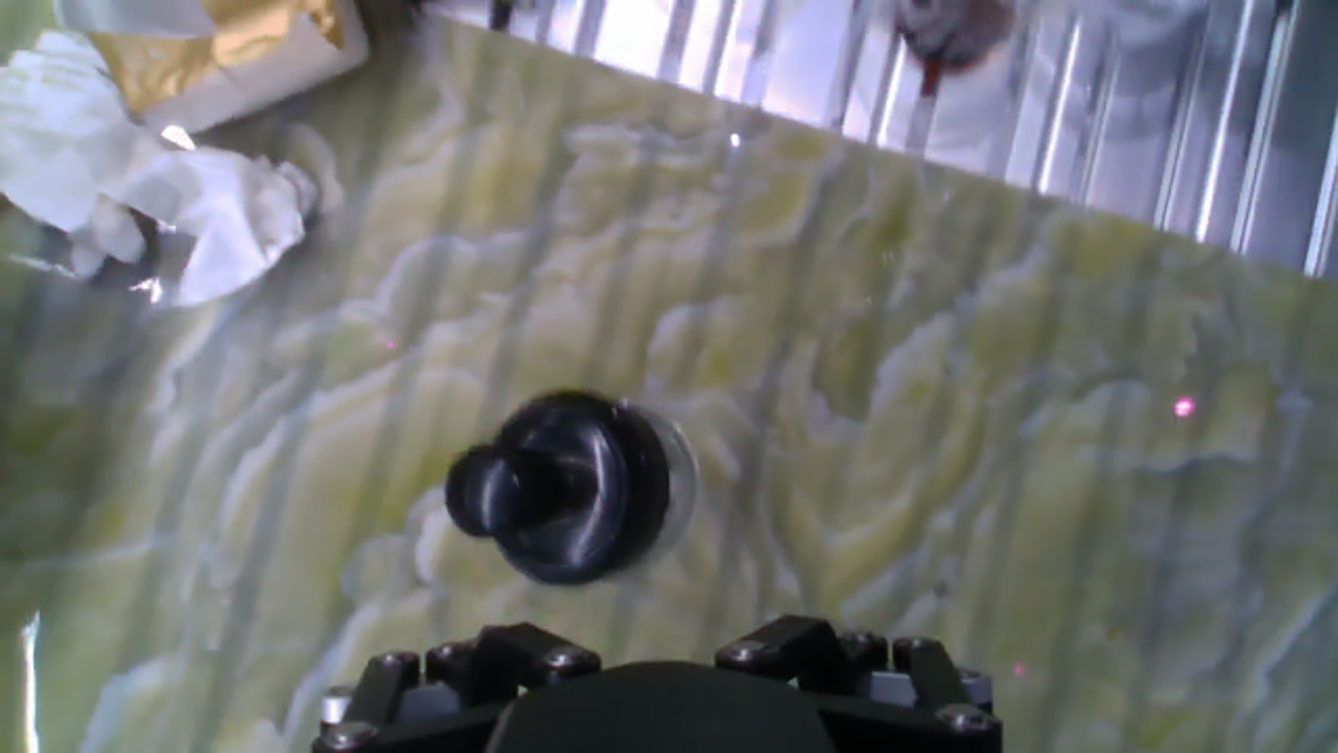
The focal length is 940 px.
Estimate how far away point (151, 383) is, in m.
0.410
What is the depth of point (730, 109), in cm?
43.5
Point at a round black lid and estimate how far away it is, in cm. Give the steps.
Location: (555, 490)
Opposite edges: (500, 546), (651, 426)
Span in pixels = √((651 − 500)² + (546 − 426)²) = 193 px
Actual span ≈ 6.2 cm
Depth = focal length × actual span / span in pixels = 940 × 6.2 / 193 = 30.2 cm
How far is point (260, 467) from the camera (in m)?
0.412
